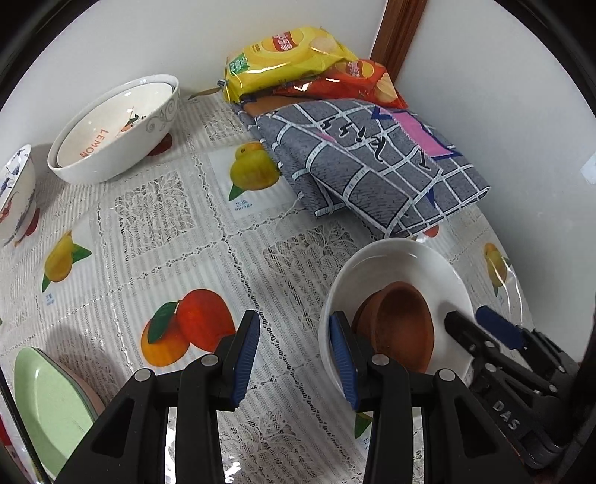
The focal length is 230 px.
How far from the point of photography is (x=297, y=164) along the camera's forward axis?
0.199m

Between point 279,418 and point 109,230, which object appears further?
point 109,230

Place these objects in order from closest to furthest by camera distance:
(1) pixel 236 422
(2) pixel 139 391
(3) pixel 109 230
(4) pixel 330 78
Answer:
(2) pixel 139 391, (1) pixel 236 422, (3) pixel 109 230, (4) pixel 330 78

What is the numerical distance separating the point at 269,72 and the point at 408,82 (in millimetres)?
361

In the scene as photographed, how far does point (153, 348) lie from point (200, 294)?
6.2 cm

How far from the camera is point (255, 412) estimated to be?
14.3 cm

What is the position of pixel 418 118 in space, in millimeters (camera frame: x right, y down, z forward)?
(193, -217, 266)

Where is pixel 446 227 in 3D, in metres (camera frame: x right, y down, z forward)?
(0.190, -0.040, 0.237)

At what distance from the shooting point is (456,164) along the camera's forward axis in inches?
9.21

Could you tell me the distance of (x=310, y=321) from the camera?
0.176m

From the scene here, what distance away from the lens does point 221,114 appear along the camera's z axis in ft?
0.864

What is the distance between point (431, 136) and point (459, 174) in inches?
2.77

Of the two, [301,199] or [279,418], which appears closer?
[279,418]

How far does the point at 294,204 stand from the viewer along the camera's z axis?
0.215 metres

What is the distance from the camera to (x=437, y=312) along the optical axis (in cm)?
15.3

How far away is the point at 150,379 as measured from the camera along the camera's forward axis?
6.1cm

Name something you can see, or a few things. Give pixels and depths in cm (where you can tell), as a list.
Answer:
- blue-patterned bowl [15, 194]
- folded grey checked cloth [373, 164]
- white bowl [417, 268]: 15.5 cm
- small brown dish [402, 324]

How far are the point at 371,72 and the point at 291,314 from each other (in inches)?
14.30
